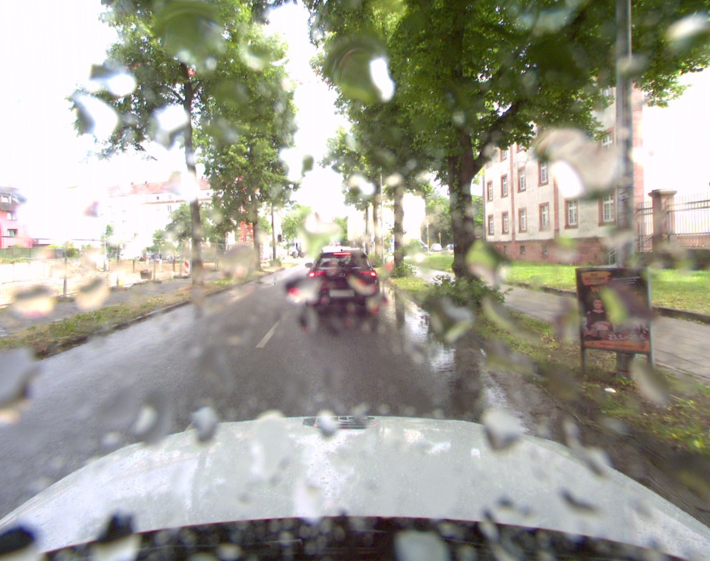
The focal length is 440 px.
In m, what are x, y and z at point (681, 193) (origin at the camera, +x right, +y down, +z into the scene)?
(16.64, -4.49, 23.19)

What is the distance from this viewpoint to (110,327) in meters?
9.10

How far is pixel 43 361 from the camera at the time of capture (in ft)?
22.2

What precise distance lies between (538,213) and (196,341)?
31709mm

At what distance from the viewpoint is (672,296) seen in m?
10.1

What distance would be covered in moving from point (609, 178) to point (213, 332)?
24.6 meters

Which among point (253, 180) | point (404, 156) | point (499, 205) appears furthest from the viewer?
point (499, 205)

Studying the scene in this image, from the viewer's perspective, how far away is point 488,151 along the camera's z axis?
9.84 metres

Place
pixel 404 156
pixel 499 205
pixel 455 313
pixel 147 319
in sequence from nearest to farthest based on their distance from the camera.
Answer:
pixel 455 313 → pixel 147 319 → pixel 404 156 → pixel 499 205

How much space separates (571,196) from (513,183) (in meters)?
9.42

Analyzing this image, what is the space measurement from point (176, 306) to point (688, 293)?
13072 mm

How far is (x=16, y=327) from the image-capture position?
8.80 meters

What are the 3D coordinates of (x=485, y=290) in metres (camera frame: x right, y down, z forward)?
(2.80, 0.19, 9.78)

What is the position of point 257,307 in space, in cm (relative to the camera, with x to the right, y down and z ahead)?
(-272, 72, 1200)

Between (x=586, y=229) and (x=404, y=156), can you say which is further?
(x=586, y=229)

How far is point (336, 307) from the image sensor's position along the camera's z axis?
9.98 meters

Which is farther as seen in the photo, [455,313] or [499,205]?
[499,205]

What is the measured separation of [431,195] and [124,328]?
2821 cm

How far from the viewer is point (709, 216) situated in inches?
918

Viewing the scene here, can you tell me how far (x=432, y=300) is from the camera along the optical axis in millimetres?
10159

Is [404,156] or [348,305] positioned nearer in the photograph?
[348,305]

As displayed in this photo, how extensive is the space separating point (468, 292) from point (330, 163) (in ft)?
82.2

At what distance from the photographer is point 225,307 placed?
12113 mm
